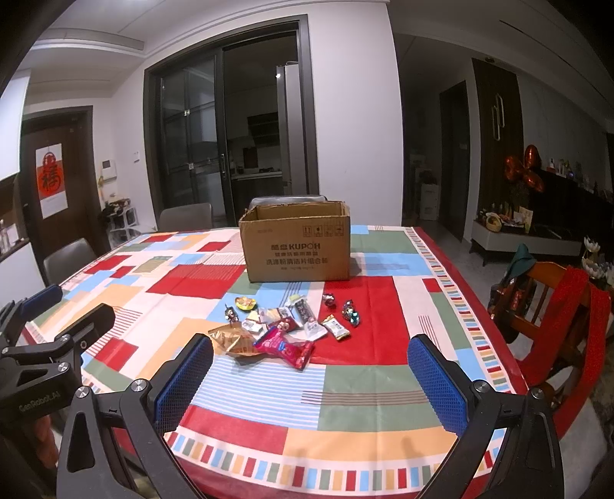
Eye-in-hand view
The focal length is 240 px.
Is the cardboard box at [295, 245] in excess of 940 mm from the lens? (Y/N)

N

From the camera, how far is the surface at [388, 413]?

234 mm

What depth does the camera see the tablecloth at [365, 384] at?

280 mm

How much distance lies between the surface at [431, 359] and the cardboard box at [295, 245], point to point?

425 mm

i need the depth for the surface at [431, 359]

82 mm

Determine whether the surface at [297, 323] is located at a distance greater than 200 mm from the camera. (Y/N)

Y

